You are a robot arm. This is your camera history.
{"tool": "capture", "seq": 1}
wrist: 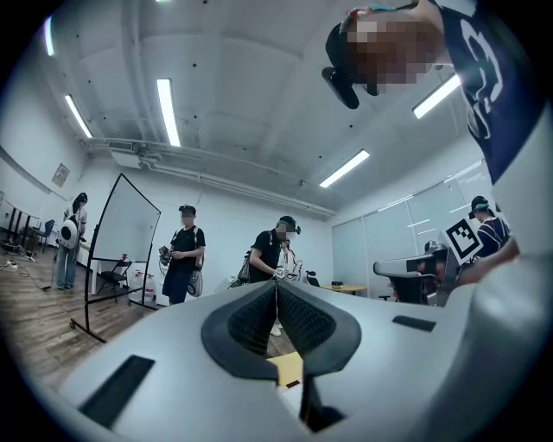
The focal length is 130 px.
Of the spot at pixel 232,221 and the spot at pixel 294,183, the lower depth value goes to the spot at pixel 232,221.
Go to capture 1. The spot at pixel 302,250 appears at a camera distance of 3.69 m.
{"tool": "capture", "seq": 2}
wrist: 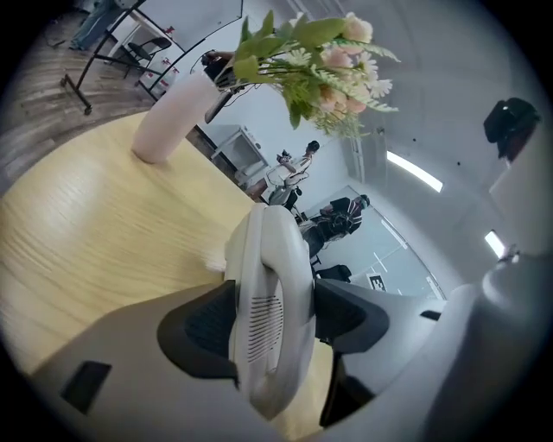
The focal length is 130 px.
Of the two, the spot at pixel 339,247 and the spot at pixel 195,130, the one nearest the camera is the spot at pixel 195,130.
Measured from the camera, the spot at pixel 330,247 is 3.13 m away.
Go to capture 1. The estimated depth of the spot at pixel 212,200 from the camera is 3.22 m.
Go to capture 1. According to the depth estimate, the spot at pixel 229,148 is 3.18 m from the camera.
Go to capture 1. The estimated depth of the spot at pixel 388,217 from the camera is 2.50 m.
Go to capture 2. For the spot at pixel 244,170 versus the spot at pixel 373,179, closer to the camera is the spot at pixel 244,170.
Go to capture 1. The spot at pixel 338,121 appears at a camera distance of 2.26 m.
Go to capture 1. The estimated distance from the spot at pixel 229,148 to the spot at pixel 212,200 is 1.51 m.
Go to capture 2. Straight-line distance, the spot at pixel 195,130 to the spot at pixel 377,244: 4.66 m.
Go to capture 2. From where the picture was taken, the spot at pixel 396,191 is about 2.86 m away.
